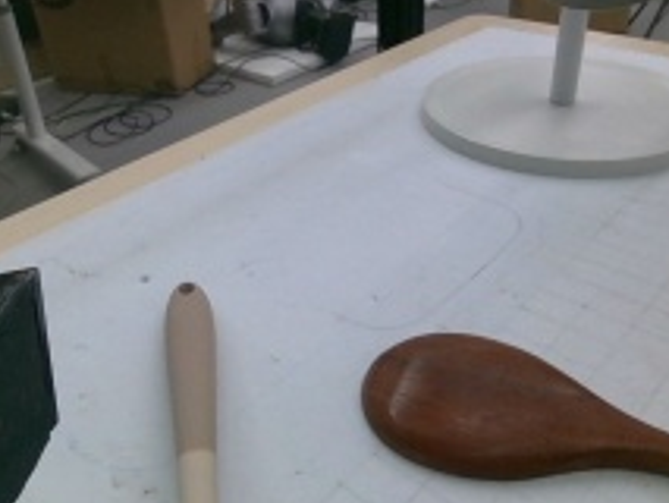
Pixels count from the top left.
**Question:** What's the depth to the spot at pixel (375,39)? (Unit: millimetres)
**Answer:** 2669 millimetres

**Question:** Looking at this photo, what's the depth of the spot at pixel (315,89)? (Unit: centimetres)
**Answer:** 62.4 centimetres

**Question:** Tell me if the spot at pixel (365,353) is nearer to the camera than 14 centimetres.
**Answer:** no

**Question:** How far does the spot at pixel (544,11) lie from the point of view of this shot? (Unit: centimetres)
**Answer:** 267.2 centimetres

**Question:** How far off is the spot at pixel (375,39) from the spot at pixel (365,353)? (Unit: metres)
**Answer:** 2.513 metres

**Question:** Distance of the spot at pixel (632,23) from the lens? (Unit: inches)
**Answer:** 109.9 inches

